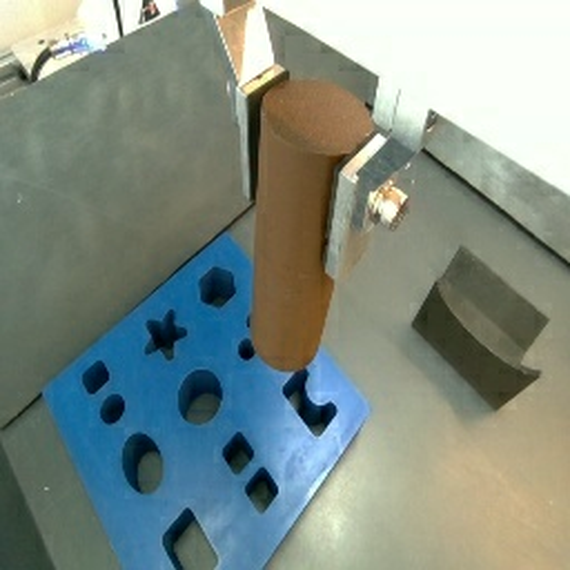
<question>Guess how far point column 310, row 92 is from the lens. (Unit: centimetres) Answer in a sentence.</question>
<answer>From the lens, point column 310, row 92 is about 13.1 centimetres away.</answer>
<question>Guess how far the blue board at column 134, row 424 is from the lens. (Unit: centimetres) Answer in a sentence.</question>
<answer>From the lens, the blue board at column 134, row 424 is about 32.8 centimetres away.</answer>
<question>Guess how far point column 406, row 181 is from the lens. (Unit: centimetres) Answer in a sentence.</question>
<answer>From the lens, point column 406, row 181 is about 56.7 centimetres away.</answer>
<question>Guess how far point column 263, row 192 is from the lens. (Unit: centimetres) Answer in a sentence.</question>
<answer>From the lens, point column 263, row 192 is about 13.0 centimetres away.</answer>
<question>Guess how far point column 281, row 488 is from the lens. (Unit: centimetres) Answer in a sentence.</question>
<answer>From the lens, point column 281, row 488 is about 31.1 centimetres away.</answer>
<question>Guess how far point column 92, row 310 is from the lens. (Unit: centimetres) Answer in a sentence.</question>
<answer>From the lens, point column 92, row 310 is about 40.1 centimetres away.</answer>
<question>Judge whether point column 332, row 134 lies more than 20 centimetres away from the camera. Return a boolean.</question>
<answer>False</answer>
